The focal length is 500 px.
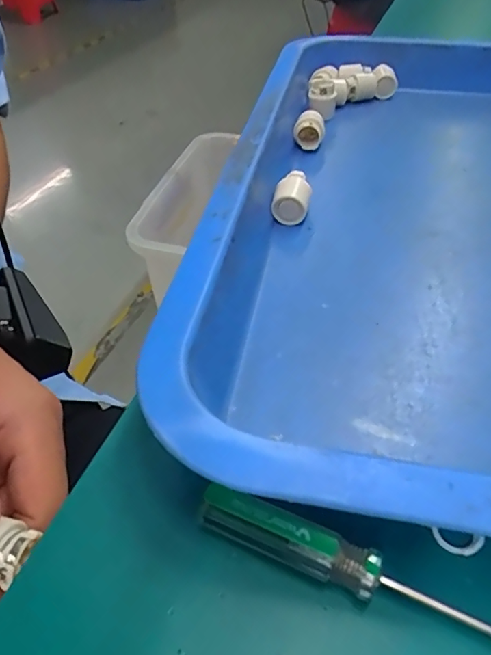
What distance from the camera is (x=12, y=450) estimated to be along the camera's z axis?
7.30 inches

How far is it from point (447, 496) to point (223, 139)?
114.9 cm

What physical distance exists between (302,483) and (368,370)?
83 mm

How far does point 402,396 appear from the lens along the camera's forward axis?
197 millimetres

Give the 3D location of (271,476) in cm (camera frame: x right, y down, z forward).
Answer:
(0.7, 4.0, 13.6)

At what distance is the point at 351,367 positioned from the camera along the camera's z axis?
20.6 centimetres

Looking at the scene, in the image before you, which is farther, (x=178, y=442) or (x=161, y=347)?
(x=161, y=347)

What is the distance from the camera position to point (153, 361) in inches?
6.49

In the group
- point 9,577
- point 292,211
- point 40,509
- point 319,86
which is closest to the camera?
point 9,577

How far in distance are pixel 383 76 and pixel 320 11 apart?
1959mm

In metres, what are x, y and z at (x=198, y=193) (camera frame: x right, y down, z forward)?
(-0.111, -0.318, 1.195)

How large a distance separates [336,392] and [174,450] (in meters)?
0.078

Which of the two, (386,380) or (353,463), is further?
(386,380)

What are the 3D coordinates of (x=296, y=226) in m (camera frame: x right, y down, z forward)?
(0.029, -0.058, 0.288)

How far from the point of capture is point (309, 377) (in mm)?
203

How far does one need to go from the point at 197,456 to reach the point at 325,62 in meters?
0.406

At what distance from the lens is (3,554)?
16.0cm

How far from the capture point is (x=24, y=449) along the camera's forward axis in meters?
0.185

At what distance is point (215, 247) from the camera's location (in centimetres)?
21.3

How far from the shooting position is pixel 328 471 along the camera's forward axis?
0.136 meters

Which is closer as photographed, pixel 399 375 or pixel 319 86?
pixel 399 375

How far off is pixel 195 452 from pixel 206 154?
1132 mm

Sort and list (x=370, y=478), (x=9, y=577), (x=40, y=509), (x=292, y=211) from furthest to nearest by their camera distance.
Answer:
1. (x=292, y=211)
2. (x=40, y=509)
3. (x=9, y=577)
4. (x=370, y=478)
